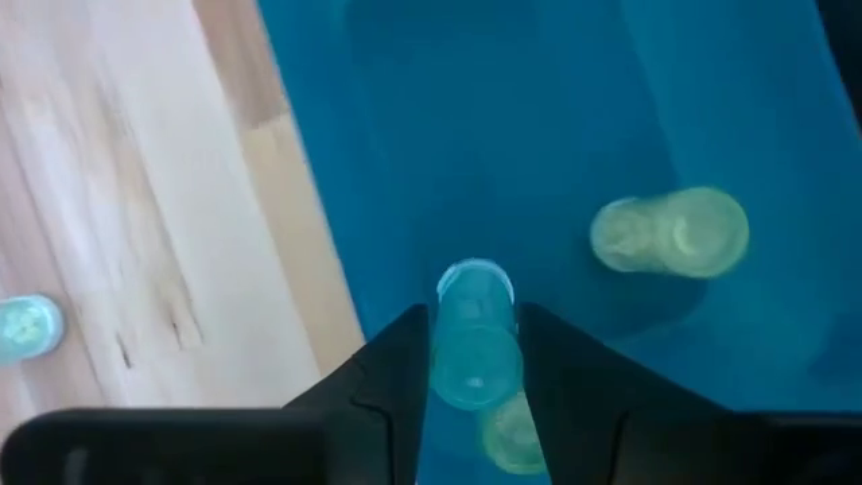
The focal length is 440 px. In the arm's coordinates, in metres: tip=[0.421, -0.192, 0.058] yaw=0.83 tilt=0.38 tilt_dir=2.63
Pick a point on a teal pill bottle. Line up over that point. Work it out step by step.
Teal pill bottle: pixel (473, 336)
Where the gripper would land: (474, 318)
Gap right in the image ≈ 0.000 m
Gap up in the image ≈ -0.001 m
Image right, in the arm's axes = (cos(yaw), sin(yaw)) = (cos(0.83), sin(0.83)) = (0.675, 0.738)
Image up, in the arm's axes = (-sin(yaw), cos(yaw)) = (-0.738, 0.675)
Move = gap right * image right + gap up * image up = 0.000 * (0.675, 0.738) + (-0.001) * (-0.738, 0.675) = (0.001, -0.001) m
Goal = tip + move = (0.421, -0.192) + (0.001, -0.001) = (0.422, -0.193) m
Distance to move = sqrt(0.001^2 + (-0.001)^2) = 0.001 m
Lined up to begin with (within 0.02 m)? 0.001 < 0.02, so yes
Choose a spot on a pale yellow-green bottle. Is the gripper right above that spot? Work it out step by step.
Pale yellow-green bottle: pixel (670, 232)
Where the gripper would land: (474, 318)
Gap right in the image ≈ 0.050 m
Gap up in the image ≈ 0.021 m
Image right, in the arm's axes = (cos(yaw), sin(yaw)) = (cos(0.83), sin(0.83)) = (0.675, 0.738)
Image up, in the arm's axes = (-sin(yaw), cos(yaw)) = (-0.738, 0.675)
Move = gap right * image right + gap up * image up = 0.050 * (0.675, 0.738) + 0.021 * (-0.738, 0.675) = (0.018, 0.051) m
Goal = tip + move = (0.421, -0.192) + (0.018, 0.051) = (0.439, -0.141) m
Distance to move = sqrt(0.018^2 + 0.051^2) = 0.054 m
Lined up (within 0.02 m)? 0.054 >= 0.02, so no
